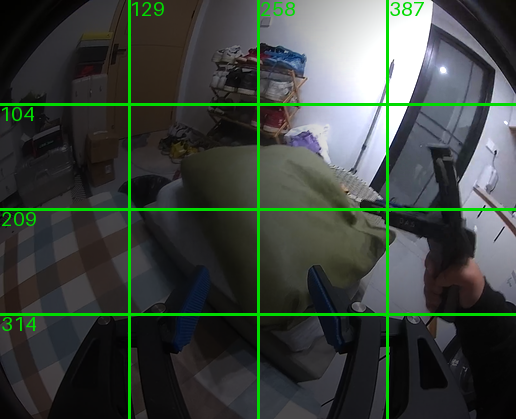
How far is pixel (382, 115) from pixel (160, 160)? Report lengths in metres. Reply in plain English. The distance from pixel (382, 115) to pixel (160, 160) is 1.494 metres.
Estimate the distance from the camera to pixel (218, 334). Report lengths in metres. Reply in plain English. From the viewpoint of this photo, pixel (218, 334) is 0.223 metres away.
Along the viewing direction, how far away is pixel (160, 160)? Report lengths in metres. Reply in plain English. Pixel (160, 160) has a depth from the camera of 1.303 metres.
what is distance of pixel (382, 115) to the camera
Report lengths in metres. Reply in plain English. The camera's distance to pixel (382, 115) comes out to 0.818 metres.
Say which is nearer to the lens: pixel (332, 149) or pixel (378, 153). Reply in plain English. When pixel (332, 149) and pixel (378, 153) are compared by distance to the camera, the closer is pixel (378, 153).
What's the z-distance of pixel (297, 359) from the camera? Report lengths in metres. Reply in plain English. The camera depth at pixel (297, 359) is 0.166 metres.
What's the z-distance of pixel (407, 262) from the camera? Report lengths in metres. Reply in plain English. The z-distance from the camera to pixel (407, 262) is 0.967 metres.
